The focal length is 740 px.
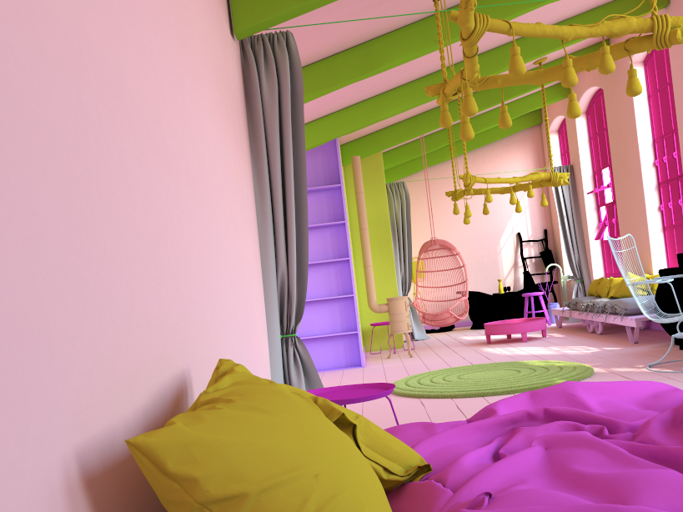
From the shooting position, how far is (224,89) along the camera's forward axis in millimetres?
4131

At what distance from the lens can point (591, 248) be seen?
12470mm

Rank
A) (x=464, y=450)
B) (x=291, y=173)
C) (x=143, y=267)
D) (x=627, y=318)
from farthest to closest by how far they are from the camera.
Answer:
(x=627, y=318) → (x=291, y=173) → (x=464, y=450) → (x=143, y=267)

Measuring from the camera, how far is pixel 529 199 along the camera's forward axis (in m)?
14.8

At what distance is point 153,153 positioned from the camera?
2.46 m

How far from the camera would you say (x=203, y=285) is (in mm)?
2987

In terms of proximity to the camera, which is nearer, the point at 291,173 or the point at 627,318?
the point at 291,173

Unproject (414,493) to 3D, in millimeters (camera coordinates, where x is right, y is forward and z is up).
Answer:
(233, 2320, -754)

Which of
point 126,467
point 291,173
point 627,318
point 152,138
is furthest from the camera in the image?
point 627,318

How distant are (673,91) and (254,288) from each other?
707 cm

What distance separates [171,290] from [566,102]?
1172 centimetres

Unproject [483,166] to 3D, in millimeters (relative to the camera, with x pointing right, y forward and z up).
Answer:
(2829, 14839, 1784)

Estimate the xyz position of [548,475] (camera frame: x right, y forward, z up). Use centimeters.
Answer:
(65, 228, -69)

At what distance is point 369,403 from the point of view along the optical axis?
6415mm

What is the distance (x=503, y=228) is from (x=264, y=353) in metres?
11.0

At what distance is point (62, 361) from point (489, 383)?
5355 mm

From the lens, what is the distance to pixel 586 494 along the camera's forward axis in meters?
2.04

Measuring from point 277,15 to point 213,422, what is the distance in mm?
3476

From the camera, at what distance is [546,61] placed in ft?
34.5

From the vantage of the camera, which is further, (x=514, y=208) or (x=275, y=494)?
(x=514, y=208)

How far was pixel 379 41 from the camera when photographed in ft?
21.7

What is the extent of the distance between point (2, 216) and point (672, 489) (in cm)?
171

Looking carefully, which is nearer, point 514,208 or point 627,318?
point 627,318
